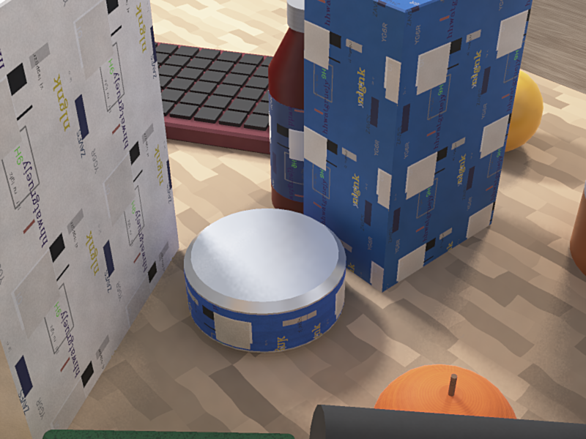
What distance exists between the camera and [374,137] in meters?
0.383

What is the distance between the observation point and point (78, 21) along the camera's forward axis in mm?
312

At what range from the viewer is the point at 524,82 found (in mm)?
519

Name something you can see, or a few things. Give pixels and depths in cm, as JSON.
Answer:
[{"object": "can", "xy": [265, 280], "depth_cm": 38.8}]

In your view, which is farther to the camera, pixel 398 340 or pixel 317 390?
pixel 398 340

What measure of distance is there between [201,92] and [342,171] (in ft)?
0.697

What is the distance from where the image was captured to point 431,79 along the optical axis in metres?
0.370

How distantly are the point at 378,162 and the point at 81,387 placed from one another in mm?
179

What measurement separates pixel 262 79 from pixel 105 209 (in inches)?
10.74

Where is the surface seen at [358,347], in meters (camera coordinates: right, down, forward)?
(0.034, 0.065, 0.399)

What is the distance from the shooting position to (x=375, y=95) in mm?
370

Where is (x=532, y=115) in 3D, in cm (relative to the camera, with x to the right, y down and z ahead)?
(15.9, -6.9, 51.7)

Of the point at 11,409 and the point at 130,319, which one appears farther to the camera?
the point at 130,319

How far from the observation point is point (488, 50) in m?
0.390

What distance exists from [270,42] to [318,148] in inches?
12.09

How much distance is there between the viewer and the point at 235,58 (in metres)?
0.637

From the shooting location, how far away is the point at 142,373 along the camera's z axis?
1.265ft

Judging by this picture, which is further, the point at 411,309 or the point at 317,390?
the point at 411,309
